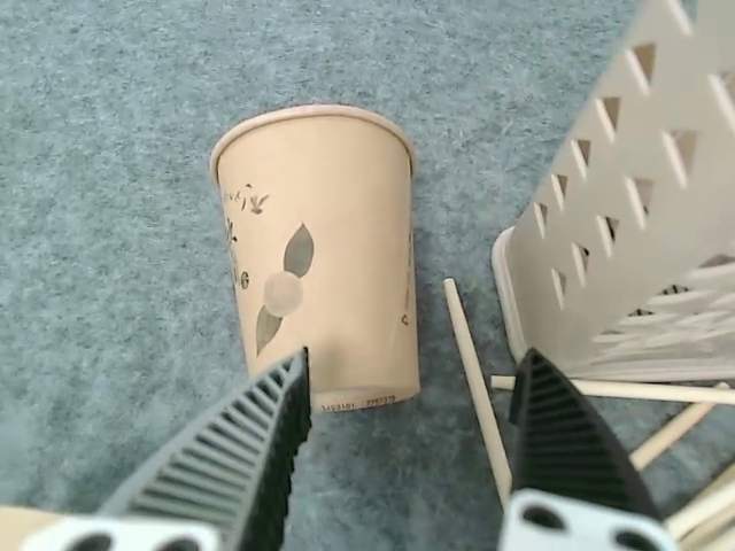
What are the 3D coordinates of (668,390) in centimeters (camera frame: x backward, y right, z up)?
(-18.4, 10.9, -4.2)

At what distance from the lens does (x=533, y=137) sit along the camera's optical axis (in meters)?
0.242

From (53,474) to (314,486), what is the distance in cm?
9.4

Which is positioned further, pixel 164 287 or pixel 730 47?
pixel 164 287

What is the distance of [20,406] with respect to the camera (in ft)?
0.642

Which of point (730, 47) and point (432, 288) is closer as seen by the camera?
point (730, 47)

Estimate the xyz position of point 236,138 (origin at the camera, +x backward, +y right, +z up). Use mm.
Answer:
(-166, -38, 43)

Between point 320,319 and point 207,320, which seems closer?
point 320,319

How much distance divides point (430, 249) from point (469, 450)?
81 mm

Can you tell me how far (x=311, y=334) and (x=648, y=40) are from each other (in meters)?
0.107

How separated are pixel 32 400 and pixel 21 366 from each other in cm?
1.4

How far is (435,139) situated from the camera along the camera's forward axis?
238 millimetres

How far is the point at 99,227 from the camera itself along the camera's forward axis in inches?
8.57

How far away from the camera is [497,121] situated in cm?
24.4

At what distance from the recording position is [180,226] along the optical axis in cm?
22.0

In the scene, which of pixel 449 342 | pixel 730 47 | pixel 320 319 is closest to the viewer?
pixel 730 47

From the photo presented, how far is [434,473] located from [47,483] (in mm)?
139

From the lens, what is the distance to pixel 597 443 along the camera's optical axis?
0.320 feet

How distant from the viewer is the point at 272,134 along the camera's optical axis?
0.160 metres

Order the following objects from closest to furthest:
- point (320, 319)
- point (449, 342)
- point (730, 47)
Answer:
1. point (730, 47)
2. point (320, 319)
3. point (449, 342)

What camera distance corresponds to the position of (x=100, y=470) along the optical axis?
0.189 m

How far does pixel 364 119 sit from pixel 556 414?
0.103 m

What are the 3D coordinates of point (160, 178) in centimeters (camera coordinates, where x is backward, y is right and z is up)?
(-22.5, -8.4, 4.0)
